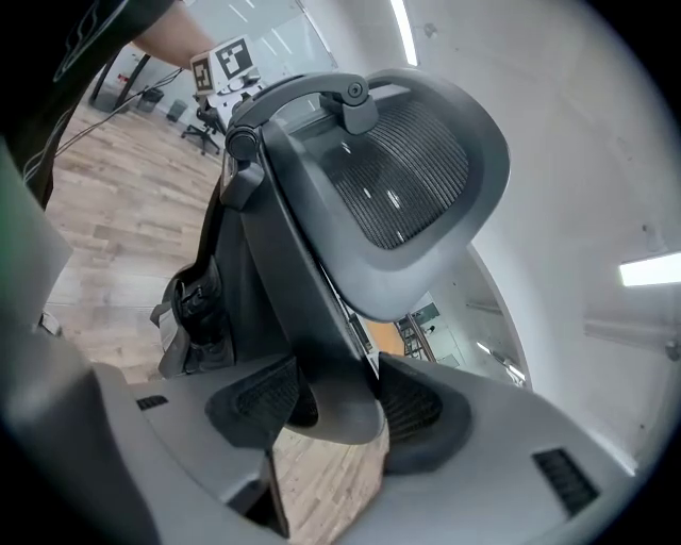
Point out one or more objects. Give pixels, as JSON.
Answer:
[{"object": "bar", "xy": [320, 318]}]

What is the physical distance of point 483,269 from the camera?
6.216 ft
